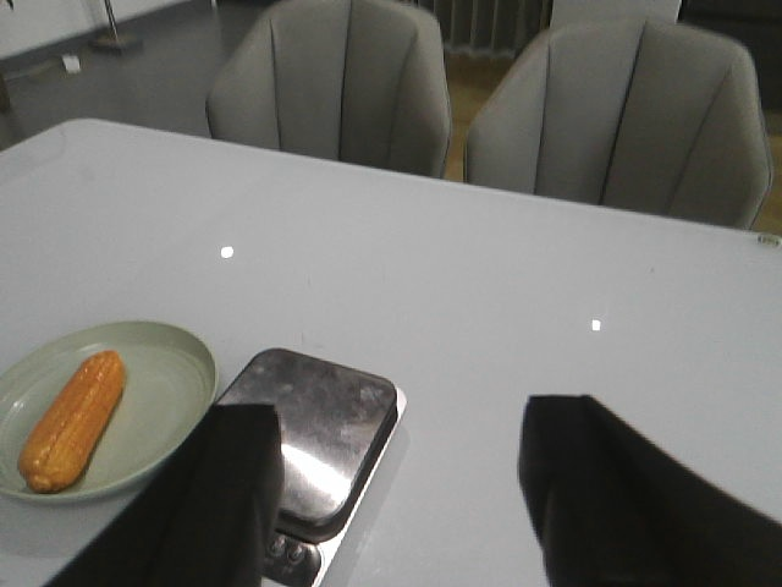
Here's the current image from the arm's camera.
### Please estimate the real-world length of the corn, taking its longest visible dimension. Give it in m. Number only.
0.126

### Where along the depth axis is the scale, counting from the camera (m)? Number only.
0.456

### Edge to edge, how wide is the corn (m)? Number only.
0.045

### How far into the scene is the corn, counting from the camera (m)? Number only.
0.466

